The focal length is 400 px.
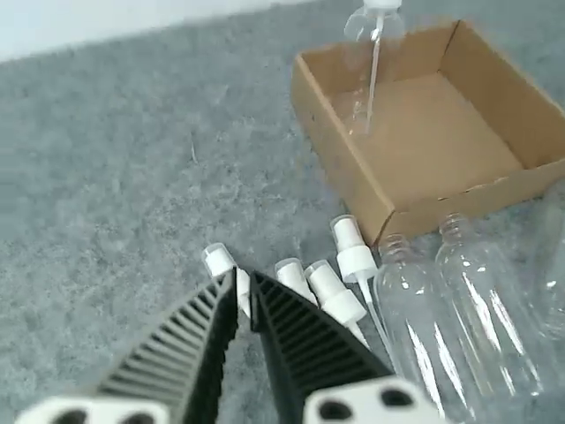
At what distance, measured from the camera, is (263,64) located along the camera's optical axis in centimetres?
40.6

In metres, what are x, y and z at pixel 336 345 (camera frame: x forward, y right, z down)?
(0.093, 0.013, 0.030)

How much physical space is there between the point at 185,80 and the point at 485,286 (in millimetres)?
318

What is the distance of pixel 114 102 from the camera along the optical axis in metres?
0.370

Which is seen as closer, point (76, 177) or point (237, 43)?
point (76, 177)

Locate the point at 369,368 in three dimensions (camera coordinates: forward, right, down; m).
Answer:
(0.084, 0.019, 0.032)

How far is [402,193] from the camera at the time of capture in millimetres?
317

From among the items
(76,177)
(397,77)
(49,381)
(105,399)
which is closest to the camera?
(105,399)

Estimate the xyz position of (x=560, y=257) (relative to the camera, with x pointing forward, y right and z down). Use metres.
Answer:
(0.255, 0.178, 0.027)

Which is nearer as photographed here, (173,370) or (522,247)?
(173,370)

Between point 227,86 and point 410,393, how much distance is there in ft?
1.183

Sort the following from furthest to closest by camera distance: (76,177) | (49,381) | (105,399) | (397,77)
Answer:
1. (397,77)
2. (76,177)
3. (49,381)
4. (105,399)

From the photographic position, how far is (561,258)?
0.833ft

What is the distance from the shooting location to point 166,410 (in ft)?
0.234

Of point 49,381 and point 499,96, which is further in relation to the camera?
point 499,96

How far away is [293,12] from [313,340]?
44.1 centimetres

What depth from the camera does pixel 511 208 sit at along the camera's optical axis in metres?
0.285

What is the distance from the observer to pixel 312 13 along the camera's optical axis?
1.475 feet

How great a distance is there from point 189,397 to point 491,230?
261mm

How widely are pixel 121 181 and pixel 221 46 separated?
20.4cm

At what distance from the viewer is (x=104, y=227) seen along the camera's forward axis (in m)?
0.268

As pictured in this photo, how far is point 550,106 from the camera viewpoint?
1.006 ft

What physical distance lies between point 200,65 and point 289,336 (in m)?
0.369
